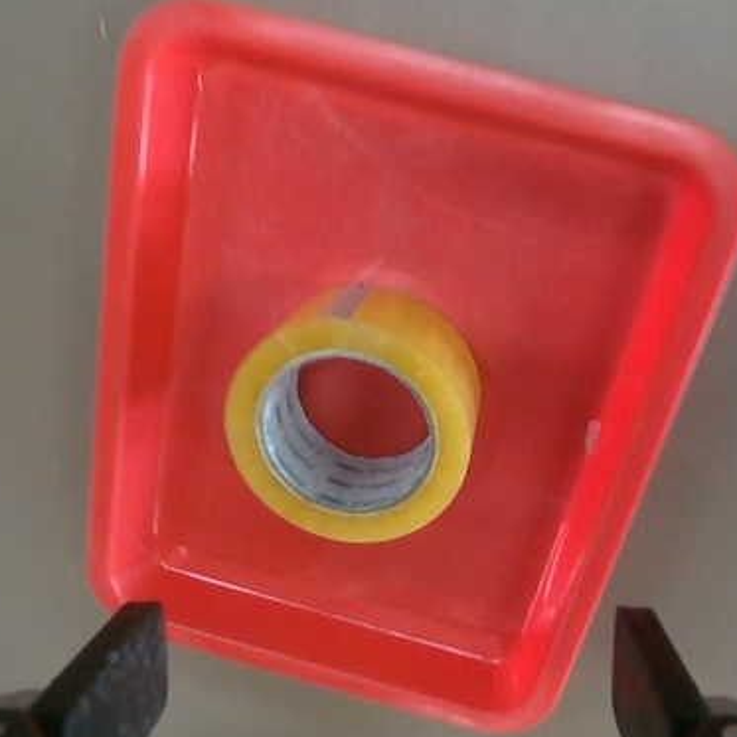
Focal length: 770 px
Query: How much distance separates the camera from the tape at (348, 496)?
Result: 36.8 cm
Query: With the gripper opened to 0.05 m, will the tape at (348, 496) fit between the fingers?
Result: no
